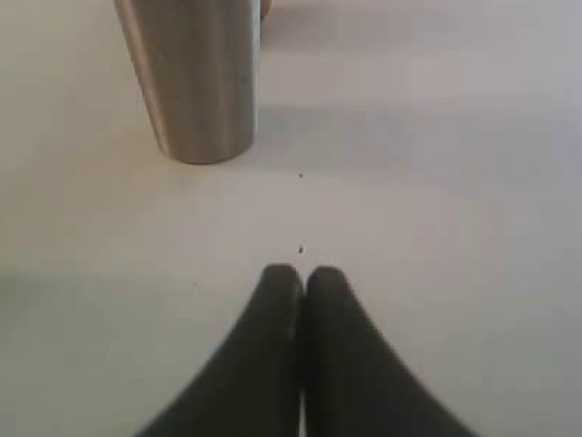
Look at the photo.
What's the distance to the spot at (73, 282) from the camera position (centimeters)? roughly 34.2 centimeters
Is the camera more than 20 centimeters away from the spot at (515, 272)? yes
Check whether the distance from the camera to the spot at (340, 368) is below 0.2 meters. yes
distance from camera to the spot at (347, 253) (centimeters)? roughly 34.8 centimeters
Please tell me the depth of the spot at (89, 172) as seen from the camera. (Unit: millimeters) roughly 407 millimeters
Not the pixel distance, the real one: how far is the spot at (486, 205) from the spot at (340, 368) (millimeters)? roughly 299 millimeters
